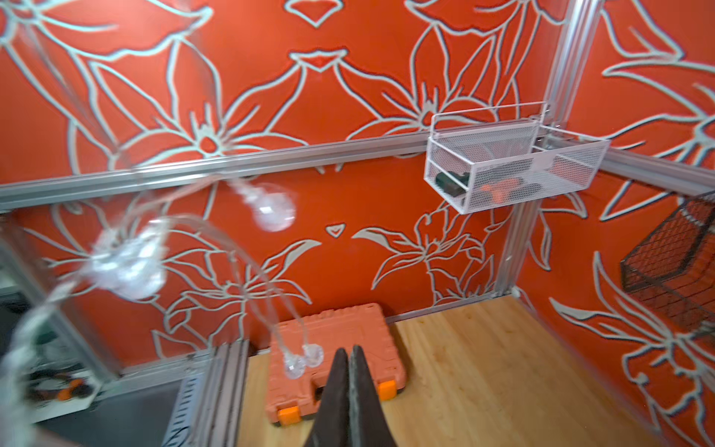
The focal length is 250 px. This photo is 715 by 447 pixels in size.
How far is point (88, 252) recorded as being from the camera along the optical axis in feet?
1.526

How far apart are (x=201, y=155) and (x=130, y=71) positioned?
136mm

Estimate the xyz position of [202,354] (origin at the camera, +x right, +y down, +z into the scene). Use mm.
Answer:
(-362, 312, 612)

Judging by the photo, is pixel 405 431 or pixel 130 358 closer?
pixel 405 431

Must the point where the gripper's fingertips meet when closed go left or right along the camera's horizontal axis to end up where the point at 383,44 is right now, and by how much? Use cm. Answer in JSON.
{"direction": "right", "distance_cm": 5.6}

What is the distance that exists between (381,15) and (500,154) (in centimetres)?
34.9

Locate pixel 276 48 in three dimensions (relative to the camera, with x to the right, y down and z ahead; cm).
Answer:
(-11.4, -24.7, 39.1)

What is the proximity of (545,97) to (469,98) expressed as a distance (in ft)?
0.586

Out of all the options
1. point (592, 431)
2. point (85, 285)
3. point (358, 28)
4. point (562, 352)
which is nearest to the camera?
point (358, 28)

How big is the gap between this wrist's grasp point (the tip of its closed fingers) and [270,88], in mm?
424

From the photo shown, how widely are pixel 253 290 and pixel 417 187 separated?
436 millimetres

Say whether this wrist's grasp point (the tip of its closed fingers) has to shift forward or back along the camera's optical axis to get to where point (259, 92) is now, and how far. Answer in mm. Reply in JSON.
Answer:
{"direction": "forward", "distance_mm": 317}

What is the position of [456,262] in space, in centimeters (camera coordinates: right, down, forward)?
(29.4, 11.3, 68.6)

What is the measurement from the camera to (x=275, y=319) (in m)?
0.633

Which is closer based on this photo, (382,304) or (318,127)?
(318,127)

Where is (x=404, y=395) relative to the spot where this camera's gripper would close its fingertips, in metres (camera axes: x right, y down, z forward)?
(0.110, 0.283, 0.410)

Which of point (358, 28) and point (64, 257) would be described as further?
point (64, 257)

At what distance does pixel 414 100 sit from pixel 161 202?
499 mm

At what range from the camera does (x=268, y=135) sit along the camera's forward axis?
17.42 inches

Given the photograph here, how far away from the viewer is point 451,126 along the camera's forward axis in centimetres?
51.2

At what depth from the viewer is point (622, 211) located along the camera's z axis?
456mm

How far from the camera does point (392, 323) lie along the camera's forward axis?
64.8 cm

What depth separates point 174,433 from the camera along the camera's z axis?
477 millimetres

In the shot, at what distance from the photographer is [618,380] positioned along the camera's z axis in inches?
19.66

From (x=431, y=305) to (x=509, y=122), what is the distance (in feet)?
1.598

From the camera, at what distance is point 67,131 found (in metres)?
0.382

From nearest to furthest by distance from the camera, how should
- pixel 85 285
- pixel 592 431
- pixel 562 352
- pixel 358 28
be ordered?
pixel 358 28, pixel 592 431, pixel 85 285, pixel 562 352
